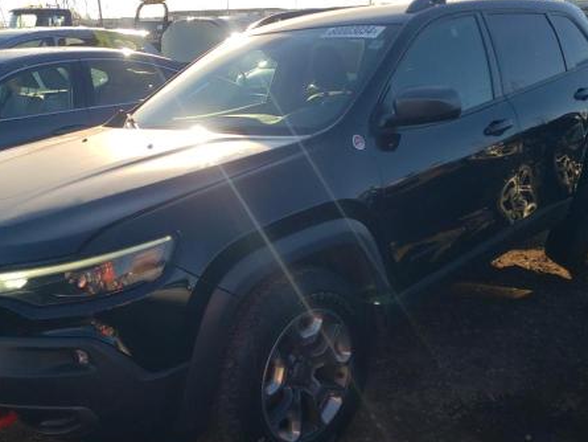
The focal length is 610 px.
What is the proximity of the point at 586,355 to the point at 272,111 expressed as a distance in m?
2.19

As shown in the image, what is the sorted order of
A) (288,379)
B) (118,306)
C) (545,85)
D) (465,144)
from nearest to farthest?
(118,306) → (288,379) → (465,144) → (545,85)

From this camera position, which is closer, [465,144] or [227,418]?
[227,418]

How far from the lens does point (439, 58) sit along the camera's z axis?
3.08 meters

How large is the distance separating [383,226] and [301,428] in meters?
0.90

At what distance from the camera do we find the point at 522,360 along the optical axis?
3.36 meters

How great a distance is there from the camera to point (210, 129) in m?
2.93

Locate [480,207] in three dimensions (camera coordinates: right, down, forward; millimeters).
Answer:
(952, -71, 3140)

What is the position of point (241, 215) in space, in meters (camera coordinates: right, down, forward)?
(-0.19, -0.02, 2.18)

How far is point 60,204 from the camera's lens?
2.12m

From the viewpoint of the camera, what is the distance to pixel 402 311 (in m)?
2.88

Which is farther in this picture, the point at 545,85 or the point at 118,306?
the point at 545,85

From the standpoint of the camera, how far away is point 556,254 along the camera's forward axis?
13.8 feet

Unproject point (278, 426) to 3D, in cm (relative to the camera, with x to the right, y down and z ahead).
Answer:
(-6, 79, 237)

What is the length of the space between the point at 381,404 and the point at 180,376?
1289 mm

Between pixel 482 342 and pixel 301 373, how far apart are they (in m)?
1.53

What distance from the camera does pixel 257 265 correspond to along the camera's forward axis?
7.09 feet

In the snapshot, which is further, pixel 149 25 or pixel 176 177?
pixel 149 25

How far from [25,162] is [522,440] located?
2.51m

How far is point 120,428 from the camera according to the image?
2.00 metres

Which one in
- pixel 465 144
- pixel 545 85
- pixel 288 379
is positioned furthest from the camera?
pixel 545 85

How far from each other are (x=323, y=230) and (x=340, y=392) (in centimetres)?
71

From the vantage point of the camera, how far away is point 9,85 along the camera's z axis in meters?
5.07
